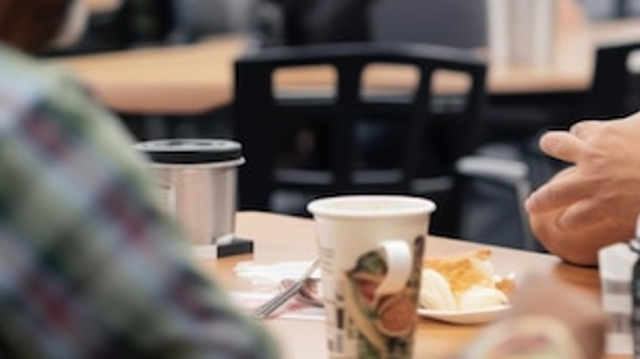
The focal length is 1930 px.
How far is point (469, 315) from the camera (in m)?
1.994
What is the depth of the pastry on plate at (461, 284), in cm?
205.7
